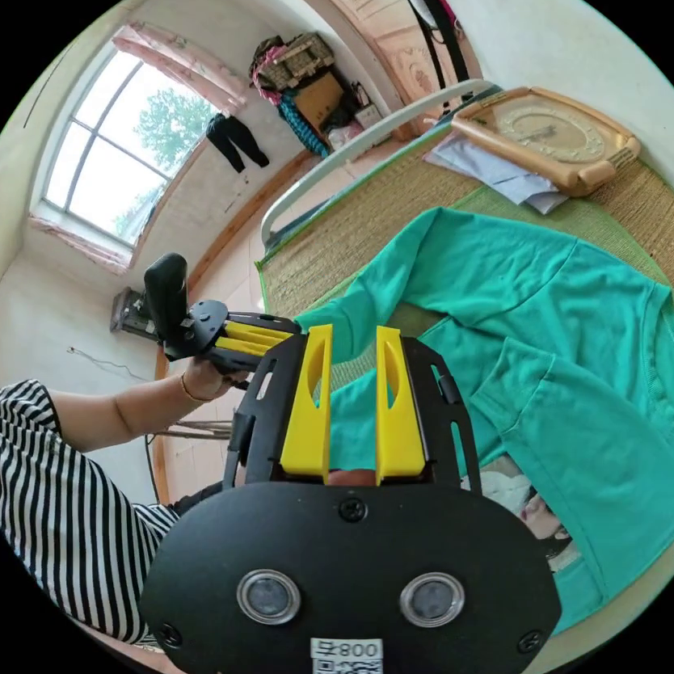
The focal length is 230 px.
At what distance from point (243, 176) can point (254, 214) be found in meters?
0.56

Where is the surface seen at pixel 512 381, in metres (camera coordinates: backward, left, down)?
(-0.239, -0.231, 0.060)

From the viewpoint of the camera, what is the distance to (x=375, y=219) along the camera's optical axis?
48.1 centimetres

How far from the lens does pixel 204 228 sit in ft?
9.04

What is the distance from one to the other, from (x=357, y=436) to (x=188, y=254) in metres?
3.74

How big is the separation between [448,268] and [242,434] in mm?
373

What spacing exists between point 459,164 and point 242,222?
3.22 metres

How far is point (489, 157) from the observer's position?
12.94 inches

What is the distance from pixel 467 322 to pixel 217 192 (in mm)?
3405

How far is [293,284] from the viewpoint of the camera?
56.0cm

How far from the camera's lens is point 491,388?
254mm

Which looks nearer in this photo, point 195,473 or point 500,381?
point 500,381

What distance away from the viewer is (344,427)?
0.36 m

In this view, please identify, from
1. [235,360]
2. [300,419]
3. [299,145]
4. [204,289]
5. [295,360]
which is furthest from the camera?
[204,289]

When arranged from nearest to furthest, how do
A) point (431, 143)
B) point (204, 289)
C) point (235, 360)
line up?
1. point (235, 360)
2. point (431, 143)
3. point (204, 289)

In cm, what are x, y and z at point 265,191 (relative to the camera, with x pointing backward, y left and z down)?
(-260.5, 99.2, -196.2)

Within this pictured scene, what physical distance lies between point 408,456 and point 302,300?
49.0 cm

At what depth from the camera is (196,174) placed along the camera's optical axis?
7.003ft

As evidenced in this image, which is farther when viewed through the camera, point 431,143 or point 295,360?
point 431,143

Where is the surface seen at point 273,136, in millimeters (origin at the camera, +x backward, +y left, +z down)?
(-2073, 822, -2452)

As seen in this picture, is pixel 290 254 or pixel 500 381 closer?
pixel 500 381

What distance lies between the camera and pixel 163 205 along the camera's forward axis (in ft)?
7.39

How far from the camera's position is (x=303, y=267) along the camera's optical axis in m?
0.56
